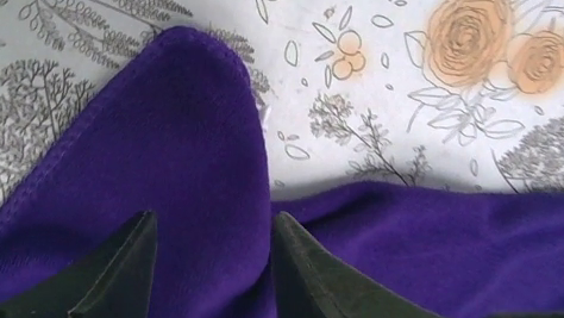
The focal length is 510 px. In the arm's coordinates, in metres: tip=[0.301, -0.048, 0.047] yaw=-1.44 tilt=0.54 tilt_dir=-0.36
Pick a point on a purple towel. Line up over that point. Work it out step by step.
Purple towel: at (480, 254)
Where the gripper would land: (185, 170)
Gap right in the picture ~ 0.141 m
Gap up in the picture ~ -0.061 m
Picture right, in the arm's axes = (cos(yaw), sin(yaw)) = (cos(-1.44), sin(-1.44)) = (0.130, -0.991)
Picture up, in the arm's axes = (-sin(yaw), cos(yaw)) = (0.991, 0.130)
Move = gap right * picture right + gap up * picture up = 0.141 * (0.130, -0.991) + (-0.061) * (0.991, 0.130) = (-0.042, -0.148) m
Goal = tip + move = (0.301, -0.048) + (-0.042, -0.148) = (0.259, -0.196) m
Distance to move = sqrt((-0.042)**2 + (-0.148)**2) = 0.154 m
Lined up before moving (within 0.02 m)? 0.154 >= 0.02, so no
